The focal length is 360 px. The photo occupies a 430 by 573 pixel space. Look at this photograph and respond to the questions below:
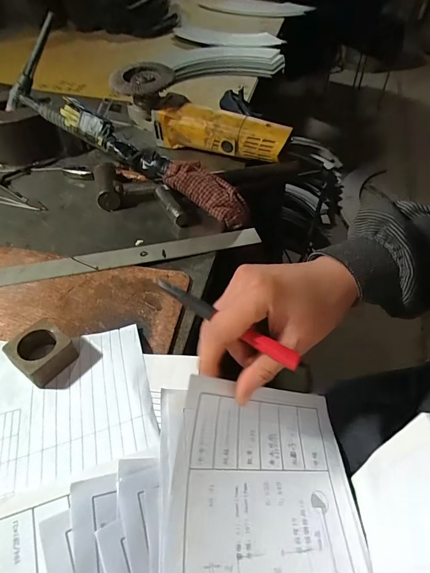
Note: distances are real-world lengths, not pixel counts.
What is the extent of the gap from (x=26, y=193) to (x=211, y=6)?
4.508 feet

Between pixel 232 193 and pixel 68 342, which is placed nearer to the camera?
pixel 68 342

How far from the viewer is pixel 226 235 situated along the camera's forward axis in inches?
17.17

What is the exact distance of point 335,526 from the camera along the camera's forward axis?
0.835 ft

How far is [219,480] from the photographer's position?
0.24m

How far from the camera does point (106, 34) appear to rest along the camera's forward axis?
1.10m

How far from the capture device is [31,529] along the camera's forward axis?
8.14 inches

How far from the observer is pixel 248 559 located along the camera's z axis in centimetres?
22.3

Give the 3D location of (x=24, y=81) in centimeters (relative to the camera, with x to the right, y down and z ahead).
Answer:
(-27.3, -29.4, 50.9)

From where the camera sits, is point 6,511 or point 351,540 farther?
point 351,540

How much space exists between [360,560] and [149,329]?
0.24 metres

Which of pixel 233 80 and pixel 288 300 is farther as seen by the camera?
pixel 233 80

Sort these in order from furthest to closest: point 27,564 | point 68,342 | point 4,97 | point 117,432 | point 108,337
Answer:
point 4,97 > point 108,337 > point 68,342 > point 117,432 > point 27,564

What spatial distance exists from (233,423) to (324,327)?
96 millimetres

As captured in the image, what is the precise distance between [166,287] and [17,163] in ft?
1.42

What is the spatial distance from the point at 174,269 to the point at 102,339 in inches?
4.52

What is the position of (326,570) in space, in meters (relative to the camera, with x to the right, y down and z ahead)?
(0.074, 0.188, 0.235)

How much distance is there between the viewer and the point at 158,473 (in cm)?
23.4

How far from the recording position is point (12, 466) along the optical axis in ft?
0.81

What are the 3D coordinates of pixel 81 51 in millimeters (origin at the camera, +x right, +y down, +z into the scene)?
(-379, -666, 1005)

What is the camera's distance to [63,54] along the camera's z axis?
997mm

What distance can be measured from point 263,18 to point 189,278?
1.37m

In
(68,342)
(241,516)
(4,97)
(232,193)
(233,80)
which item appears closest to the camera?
(241,516)
